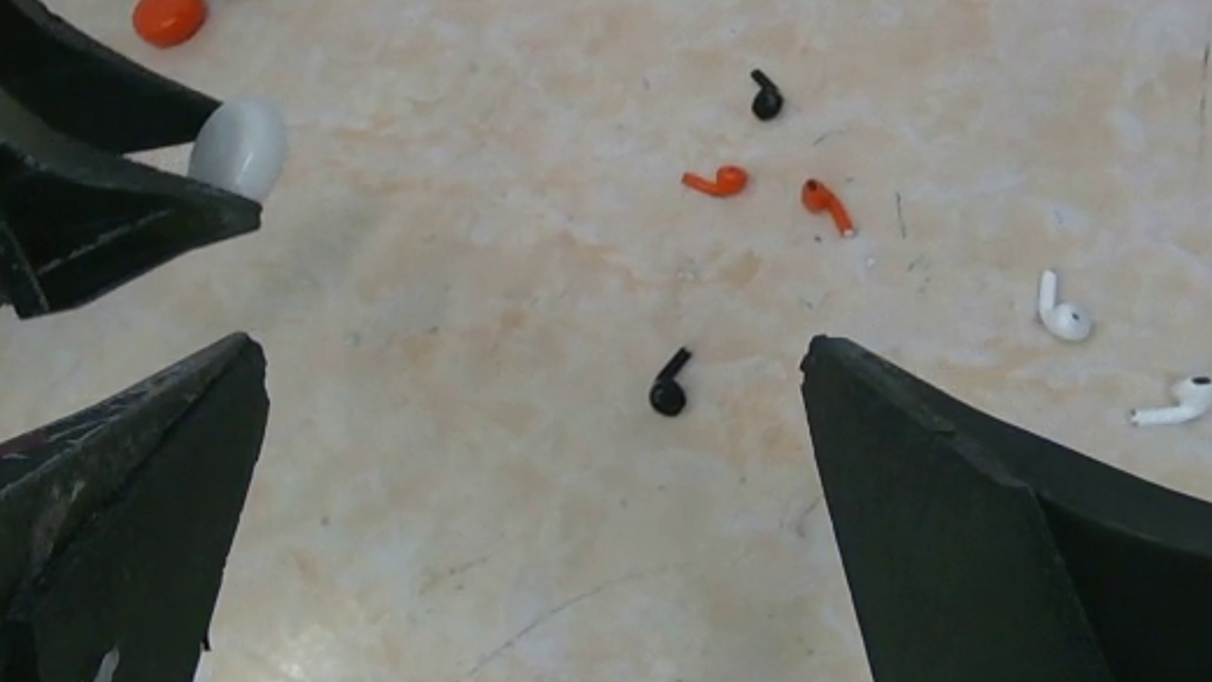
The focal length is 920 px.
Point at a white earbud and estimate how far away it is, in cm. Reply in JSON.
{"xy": [1061, 320], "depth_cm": 37.0}
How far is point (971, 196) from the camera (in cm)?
41.6
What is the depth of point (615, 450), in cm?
39.7
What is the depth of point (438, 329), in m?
0.451
